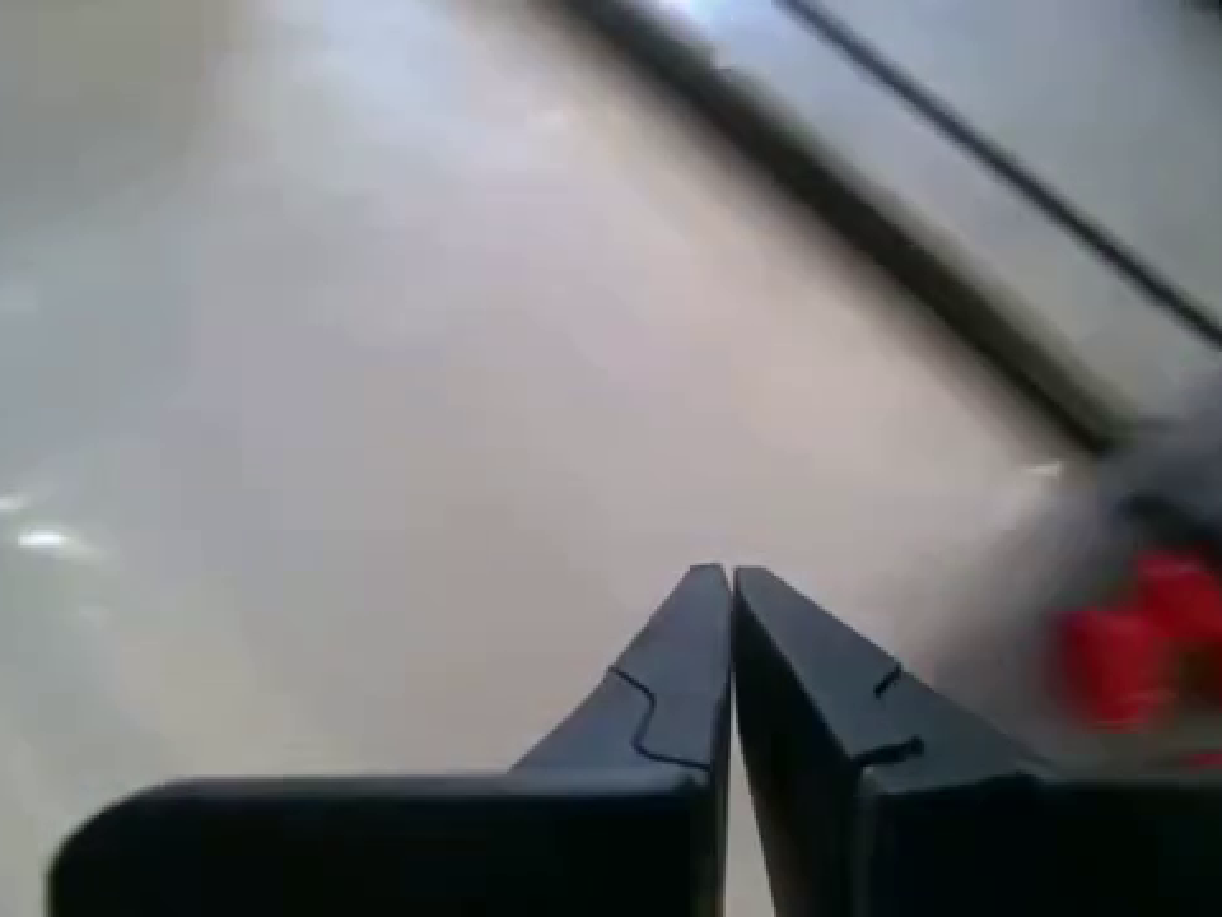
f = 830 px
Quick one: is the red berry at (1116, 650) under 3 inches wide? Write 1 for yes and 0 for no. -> 1
